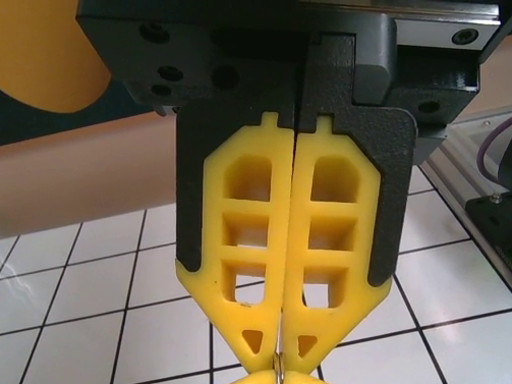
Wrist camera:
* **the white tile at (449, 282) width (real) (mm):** 95
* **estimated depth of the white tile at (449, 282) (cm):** 41.0
